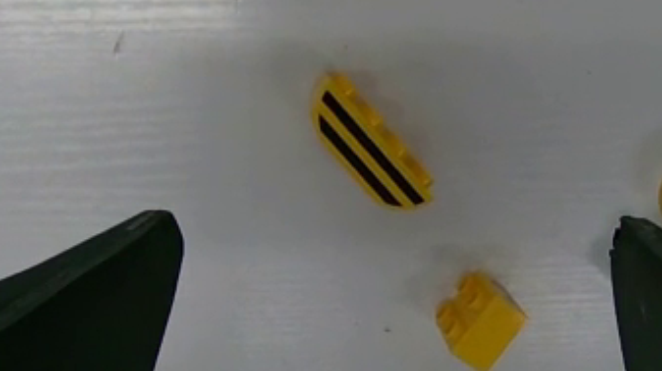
Query: If you sort the small yellow brick located at (482,320) and the striped yellow brick located at (372,144) by negative x ascending, which is at index 0, the small yellow brick located at (482,320) or the striped yellow brick located at (372,144)?
Result: The small yellow brick.
Query: Pushing the striped yellow brick located at (372,144) over toward the small yellow brick located at (482,320): left or right, camera view?
Result: Right.
